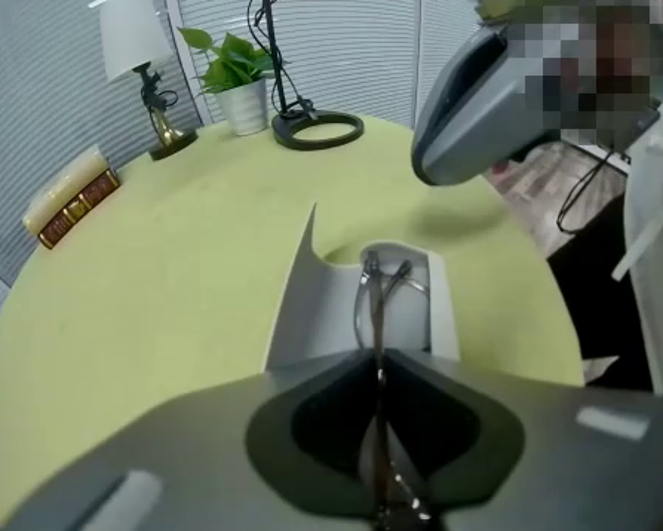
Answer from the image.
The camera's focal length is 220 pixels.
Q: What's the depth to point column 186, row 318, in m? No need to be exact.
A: The camera is 0.17 meters from point column 186, row 318.
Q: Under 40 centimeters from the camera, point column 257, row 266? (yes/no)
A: Yes
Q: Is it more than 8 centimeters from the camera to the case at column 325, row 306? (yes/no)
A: Yes
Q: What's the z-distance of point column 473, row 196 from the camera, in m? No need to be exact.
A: Close to 0.19 meters.
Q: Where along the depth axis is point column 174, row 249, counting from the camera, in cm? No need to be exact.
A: 22 centimeters, roughly.
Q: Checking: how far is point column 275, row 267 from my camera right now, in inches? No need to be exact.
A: Looks like 7 inches.
